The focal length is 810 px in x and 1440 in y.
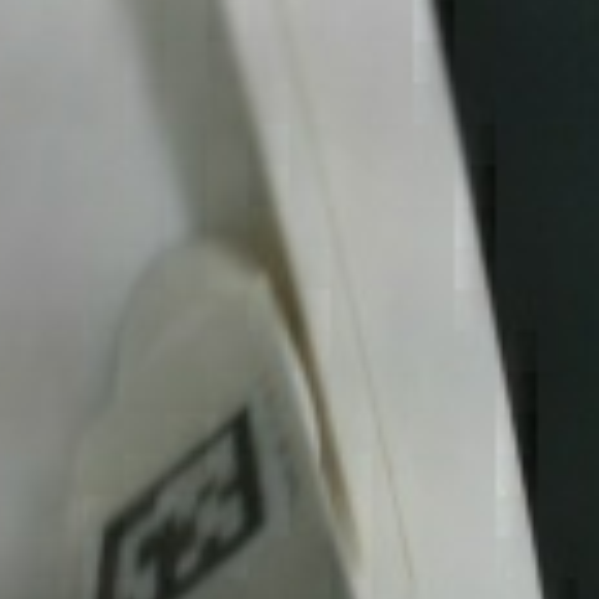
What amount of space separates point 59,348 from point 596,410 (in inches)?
4.26

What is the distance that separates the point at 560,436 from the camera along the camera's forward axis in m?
0.171

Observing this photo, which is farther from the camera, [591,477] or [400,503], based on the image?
[591,477]

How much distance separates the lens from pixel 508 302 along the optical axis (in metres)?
0.165

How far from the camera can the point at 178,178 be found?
146 mm

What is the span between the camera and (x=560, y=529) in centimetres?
17.5

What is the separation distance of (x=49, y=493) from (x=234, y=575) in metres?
0.069

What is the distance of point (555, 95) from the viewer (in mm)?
160

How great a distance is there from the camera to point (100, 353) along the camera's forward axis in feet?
0.484

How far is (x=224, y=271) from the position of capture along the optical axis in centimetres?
14.8

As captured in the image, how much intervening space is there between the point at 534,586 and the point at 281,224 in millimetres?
59

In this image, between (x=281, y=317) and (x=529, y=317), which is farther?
(x=529, y=317)

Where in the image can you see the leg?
(178,570)

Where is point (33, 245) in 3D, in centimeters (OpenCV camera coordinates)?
(-4.7, -0.5, 14.3)

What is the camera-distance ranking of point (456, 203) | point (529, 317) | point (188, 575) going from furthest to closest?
point (529, 317)
point (456, 203)
point (188, 575)

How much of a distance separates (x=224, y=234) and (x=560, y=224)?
67mm

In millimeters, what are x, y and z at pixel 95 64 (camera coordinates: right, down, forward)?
(-35, -23, 140)

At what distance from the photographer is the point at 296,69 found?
0.401ft
